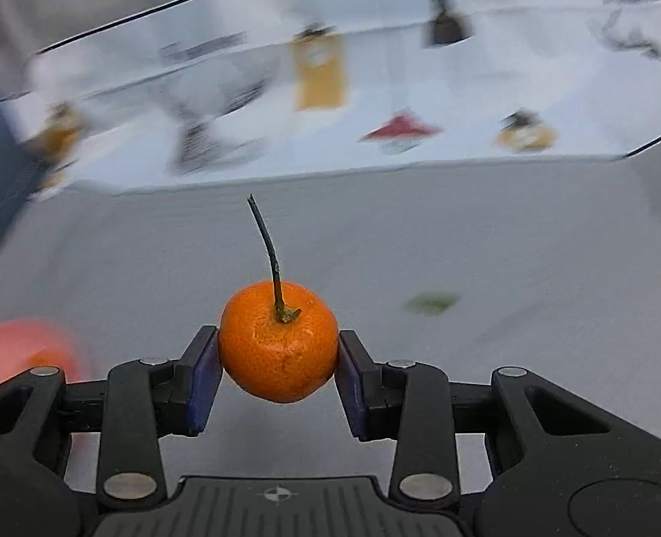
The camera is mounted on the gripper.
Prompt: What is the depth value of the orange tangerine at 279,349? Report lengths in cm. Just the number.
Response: 13

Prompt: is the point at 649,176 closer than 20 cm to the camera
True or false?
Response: False

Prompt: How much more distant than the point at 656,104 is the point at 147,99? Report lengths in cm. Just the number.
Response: 22

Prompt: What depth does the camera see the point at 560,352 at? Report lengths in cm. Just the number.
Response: 32

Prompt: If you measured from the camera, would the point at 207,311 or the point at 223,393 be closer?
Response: point at 223,393

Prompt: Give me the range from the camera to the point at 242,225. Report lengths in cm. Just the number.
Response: 48

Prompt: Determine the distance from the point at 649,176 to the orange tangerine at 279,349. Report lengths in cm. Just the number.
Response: 44

